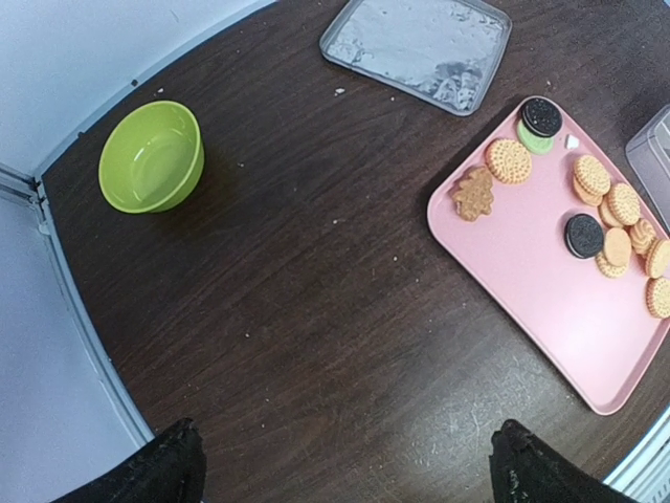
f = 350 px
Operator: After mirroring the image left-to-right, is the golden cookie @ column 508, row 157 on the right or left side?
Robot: left
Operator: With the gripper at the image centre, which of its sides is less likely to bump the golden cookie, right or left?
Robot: left
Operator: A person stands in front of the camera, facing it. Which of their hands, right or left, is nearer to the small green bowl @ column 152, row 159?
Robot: right
